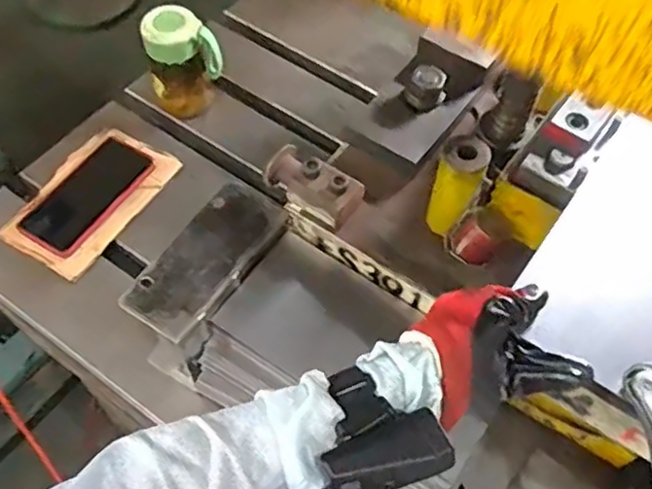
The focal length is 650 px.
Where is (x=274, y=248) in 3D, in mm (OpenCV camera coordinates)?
(-49, 6, 631)

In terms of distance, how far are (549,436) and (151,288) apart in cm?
41.5

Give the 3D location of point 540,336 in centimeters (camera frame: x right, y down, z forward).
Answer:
(15.7, 6.8, 46.6)

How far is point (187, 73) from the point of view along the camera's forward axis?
0.873 meters

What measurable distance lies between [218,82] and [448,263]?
1.365 ft

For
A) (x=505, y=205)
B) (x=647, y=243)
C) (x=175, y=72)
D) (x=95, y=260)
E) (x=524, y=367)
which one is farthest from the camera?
(x=175, y=72)

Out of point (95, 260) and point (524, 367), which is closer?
point (524, 367)

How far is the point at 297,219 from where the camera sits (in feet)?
2.100

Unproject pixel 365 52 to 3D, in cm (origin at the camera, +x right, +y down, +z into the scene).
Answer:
(6.1, -28.5, 100.6)

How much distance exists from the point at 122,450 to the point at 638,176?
460 millimetres

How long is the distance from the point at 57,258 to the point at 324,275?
32.2cm

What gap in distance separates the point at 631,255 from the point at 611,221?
33 mm

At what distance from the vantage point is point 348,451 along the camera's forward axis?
1.137 ft

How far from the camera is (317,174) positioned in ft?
1.988

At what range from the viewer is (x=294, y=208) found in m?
0.639

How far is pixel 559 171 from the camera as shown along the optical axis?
0.548 meters

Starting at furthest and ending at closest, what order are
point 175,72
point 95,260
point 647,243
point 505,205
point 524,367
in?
point 175,72, point 95,260, point 505,205, point 647,243, point 524,367

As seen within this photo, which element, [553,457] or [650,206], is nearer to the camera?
[650,206]

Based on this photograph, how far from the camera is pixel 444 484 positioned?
53.2 centimetres

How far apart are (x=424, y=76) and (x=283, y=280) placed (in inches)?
9.94

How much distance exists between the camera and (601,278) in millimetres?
495

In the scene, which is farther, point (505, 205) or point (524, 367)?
point (505, 205)

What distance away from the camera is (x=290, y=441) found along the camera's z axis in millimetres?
360
